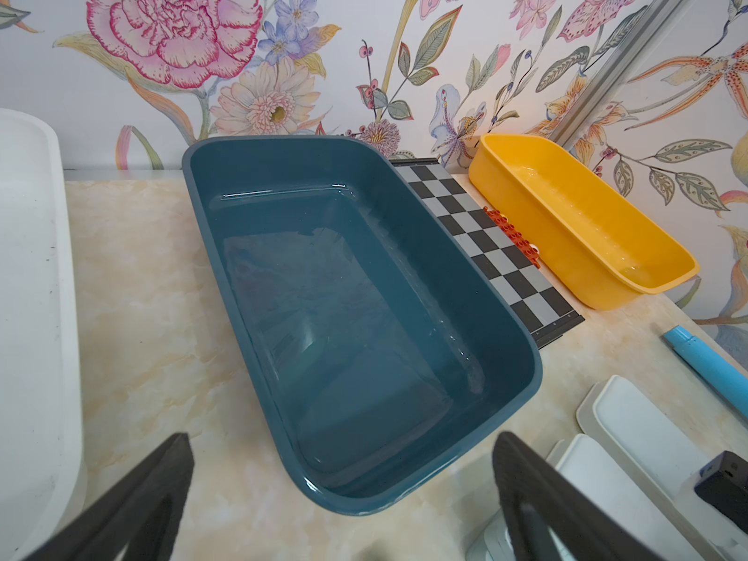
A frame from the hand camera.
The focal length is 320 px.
Prompt: The dark blue bin — how wide is it in reality? Round it. Say it as you would aloud.
Response: Thirty-five centimetres.

